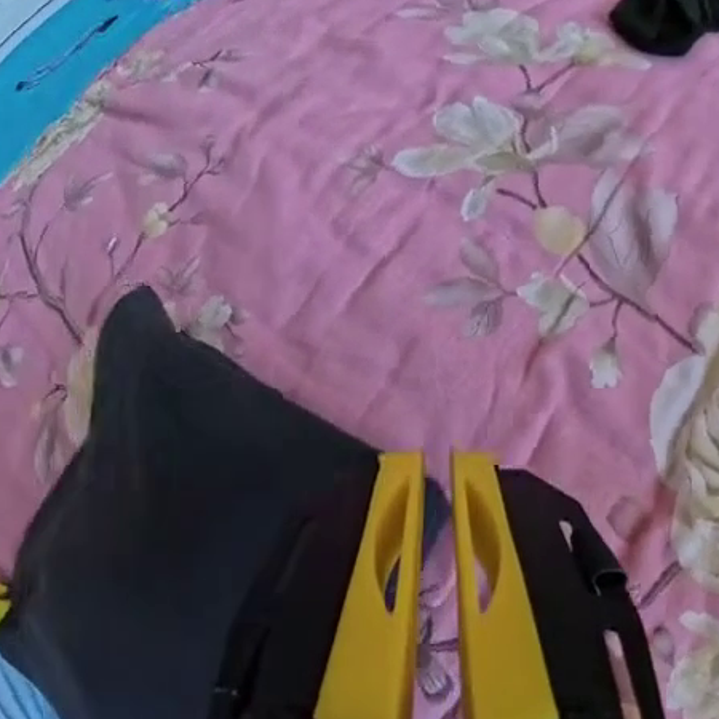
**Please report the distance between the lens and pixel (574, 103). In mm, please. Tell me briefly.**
Pixel (574, 103) appears at a camera distance of 295 millimetres.

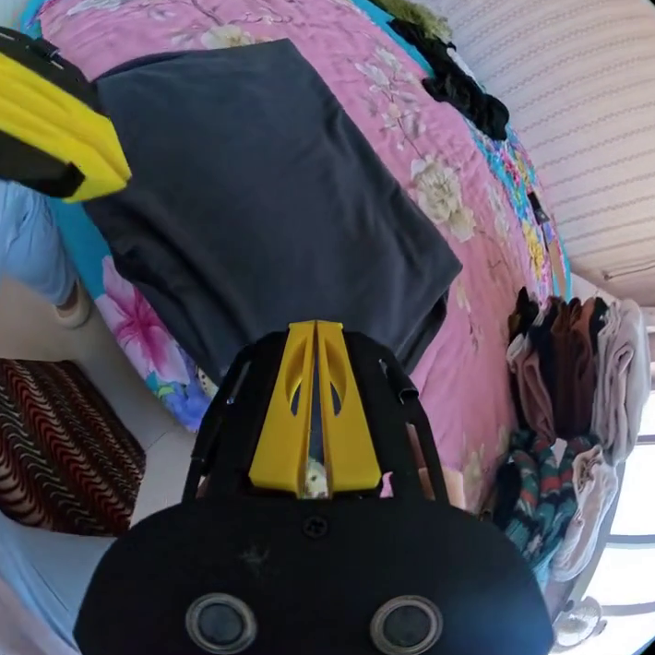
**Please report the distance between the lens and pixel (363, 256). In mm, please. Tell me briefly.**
Pixel (363, 256) appears at a camera distance of 261 millimetres.

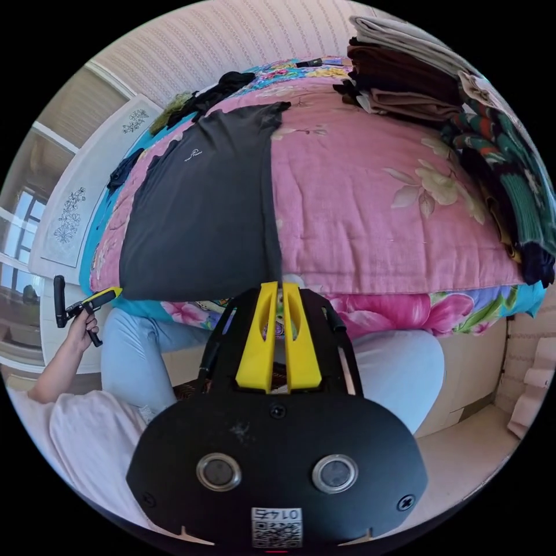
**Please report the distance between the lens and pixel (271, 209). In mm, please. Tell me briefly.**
Pixel (271, 209) appears at a camera distance of 210 millimetres.

